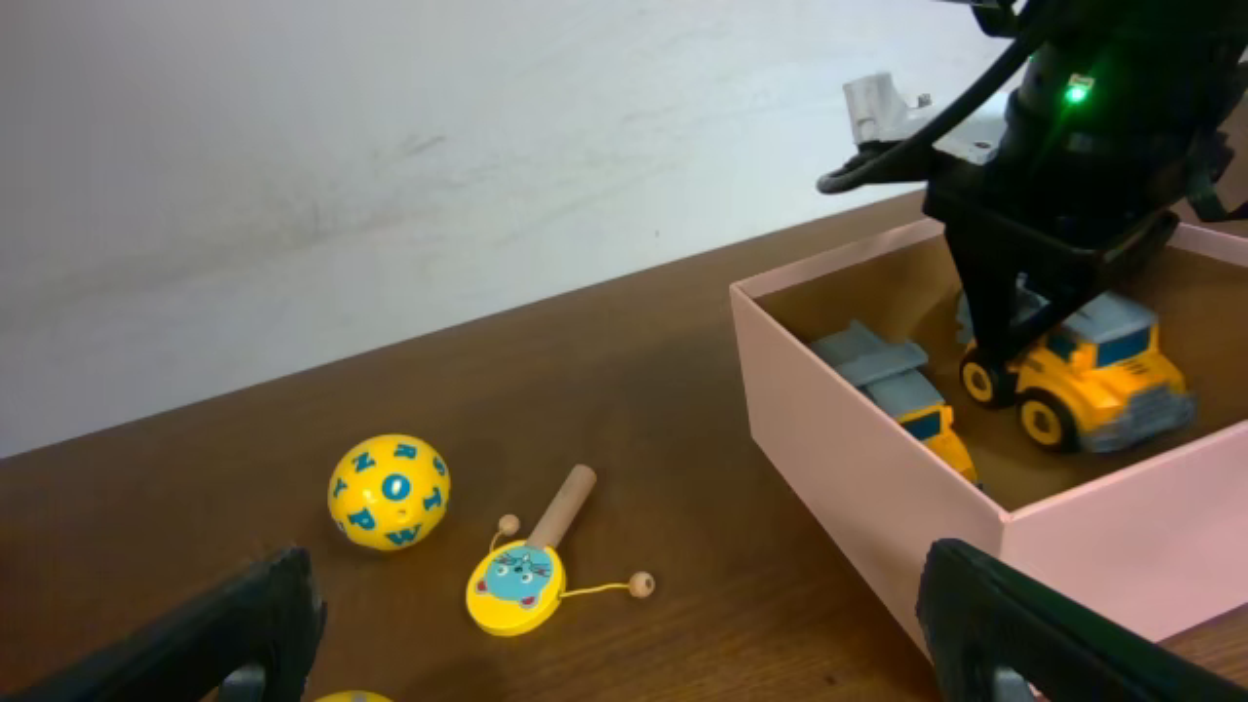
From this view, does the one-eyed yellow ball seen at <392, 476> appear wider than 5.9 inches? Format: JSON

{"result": false}

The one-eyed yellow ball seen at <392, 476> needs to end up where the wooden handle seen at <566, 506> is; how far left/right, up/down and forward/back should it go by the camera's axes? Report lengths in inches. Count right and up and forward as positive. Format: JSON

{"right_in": 3.5, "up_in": -0.7, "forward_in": 0.6}

